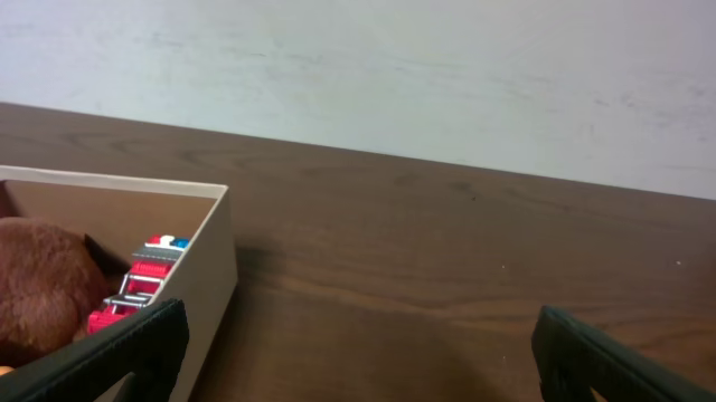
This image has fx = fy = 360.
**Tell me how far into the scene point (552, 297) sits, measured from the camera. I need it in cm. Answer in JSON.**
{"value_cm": 35.3}

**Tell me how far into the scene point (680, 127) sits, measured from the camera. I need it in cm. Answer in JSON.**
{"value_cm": 52.0}

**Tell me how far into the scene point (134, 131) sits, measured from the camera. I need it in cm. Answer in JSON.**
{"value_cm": 61.0}

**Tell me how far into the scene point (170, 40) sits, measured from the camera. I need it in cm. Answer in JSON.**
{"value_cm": 55.6}

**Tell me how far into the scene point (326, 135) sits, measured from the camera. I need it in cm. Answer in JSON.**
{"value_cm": 59.5}

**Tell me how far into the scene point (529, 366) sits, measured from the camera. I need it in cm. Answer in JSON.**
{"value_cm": 28.4}

